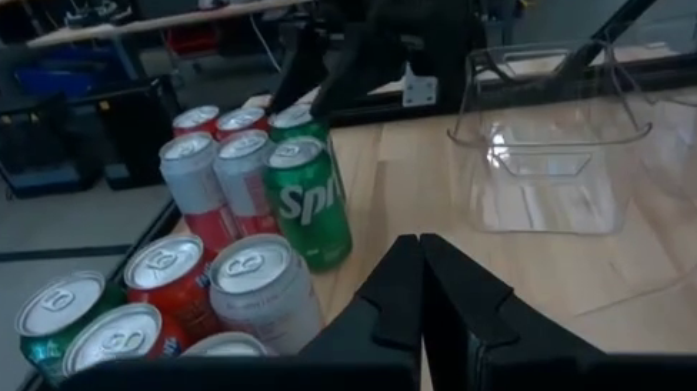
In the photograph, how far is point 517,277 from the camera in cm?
40.6

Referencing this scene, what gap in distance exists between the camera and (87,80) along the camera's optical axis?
2978mm

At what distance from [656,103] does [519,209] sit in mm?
291

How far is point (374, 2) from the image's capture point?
0.357m

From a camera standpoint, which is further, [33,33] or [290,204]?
[33,33]

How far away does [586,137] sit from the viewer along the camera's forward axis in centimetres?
56.3

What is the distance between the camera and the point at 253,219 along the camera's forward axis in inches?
18.39

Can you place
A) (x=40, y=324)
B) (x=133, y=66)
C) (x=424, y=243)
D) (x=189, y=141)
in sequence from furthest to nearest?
(x=133, y=66), (x=189, y=141), (x=40, y=324), (x=424, y=243)

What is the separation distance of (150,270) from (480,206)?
1.087 ft

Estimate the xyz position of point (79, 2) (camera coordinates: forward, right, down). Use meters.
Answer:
(3.491, -2.024, -1.459)

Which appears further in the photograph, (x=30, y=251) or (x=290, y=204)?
(x=30, y=251)

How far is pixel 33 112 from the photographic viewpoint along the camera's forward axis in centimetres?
257.5

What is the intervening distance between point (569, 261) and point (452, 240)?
0.361 feet

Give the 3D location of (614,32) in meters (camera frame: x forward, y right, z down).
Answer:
(0.600, 0.362, -0.222)

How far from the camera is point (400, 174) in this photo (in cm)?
58.3

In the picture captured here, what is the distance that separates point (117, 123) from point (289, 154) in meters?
2.400

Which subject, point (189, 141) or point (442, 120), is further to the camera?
point (442, 120)

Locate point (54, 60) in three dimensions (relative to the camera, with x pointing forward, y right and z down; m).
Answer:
(3.147, -1.973, -0.911)

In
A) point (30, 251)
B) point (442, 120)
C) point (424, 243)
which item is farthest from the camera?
point (30, 251)

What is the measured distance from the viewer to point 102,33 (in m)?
2.605

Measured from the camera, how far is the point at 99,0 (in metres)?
3.018

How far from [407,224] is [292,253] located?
218 millimetres

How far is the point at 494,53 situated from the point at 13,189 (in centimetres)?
317.4
